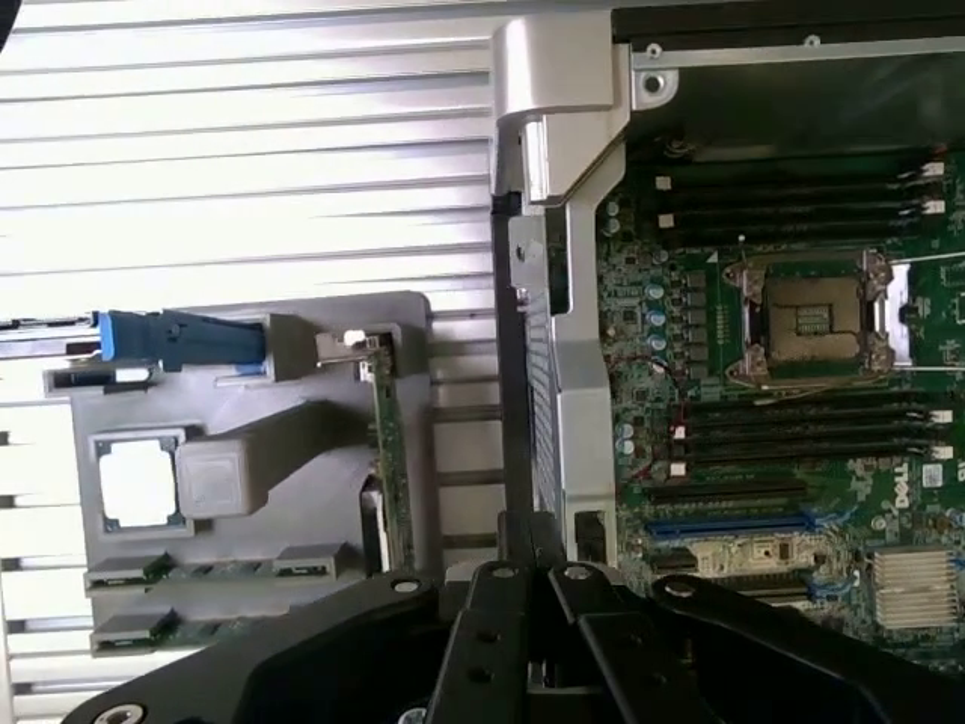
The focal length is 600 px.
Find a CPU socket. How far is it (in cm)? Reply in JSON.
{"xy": [811, 312], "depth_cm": 33.4}
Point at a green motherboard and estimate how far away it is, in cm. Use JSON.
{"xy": [781, 297], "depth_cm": 33.3}
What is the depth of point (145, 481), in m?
0.345
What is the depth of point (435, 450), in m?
0.364
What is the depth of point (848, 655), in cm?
8.4
